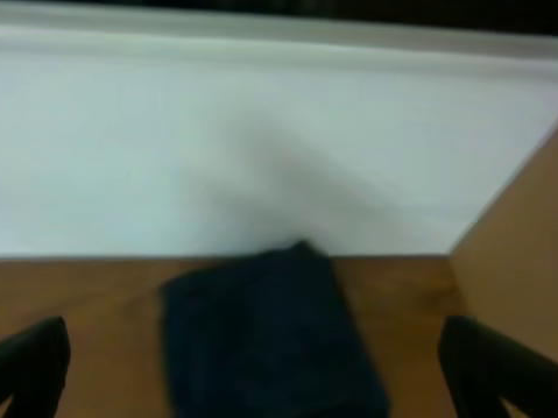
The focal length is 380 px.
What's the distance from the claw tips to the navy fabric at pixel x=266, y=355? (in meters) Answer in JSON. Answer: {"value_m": 0.416}
